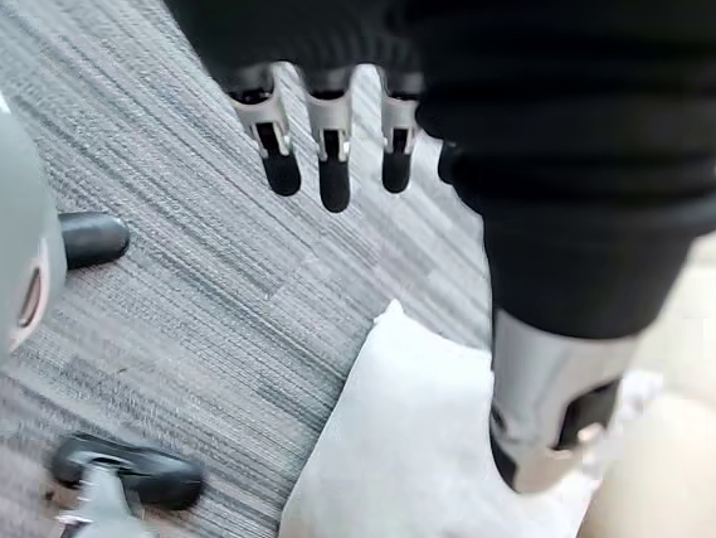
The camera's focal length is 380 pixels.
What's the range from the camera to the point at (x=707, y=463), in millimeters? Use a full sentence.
The z-distance from the camera to the point at (x=707, y=463) is 398 mm.
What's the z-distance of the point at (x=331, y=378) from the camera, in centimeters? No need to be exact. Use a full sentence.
In this image, the depth of the point at (x=331, y=378) is roughly 65 cm.
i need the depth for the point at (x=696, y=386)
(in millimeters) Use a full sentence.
The distance from the camera to the point at (x=696, y=386) is 431 mm.
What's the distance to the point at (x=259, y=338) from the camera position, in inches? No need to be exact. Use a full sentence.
From the viewpoint of this photo, the point at (x=259, y=338) is 24 in away.
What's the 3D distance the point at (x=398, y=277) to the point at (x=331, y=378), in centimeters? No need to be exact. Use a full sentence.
The distance separating the point at (x=398, y=277) and the point at (x=331, y=378) is roughly 22 cm.
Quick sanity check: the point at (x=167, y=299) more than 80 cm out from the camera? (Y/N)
N
